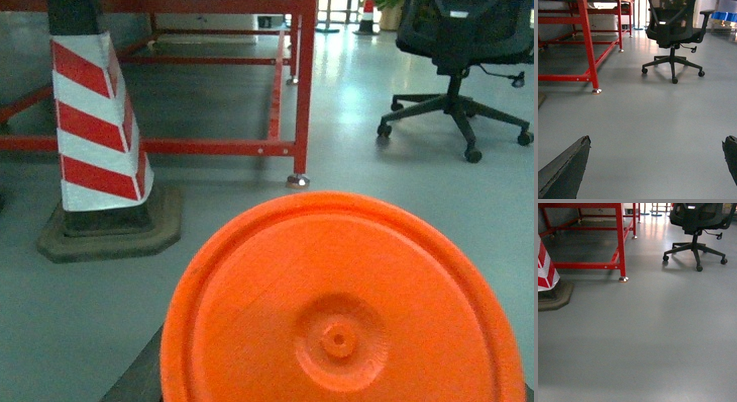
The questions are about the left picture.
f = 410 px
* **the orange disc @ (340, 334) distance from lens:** 6.4 cm
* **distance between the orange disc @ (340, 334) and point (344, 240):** 1.5 cm
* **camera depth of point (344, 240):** 6.5 cm
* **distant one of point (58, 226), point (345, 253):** point (58, 226)
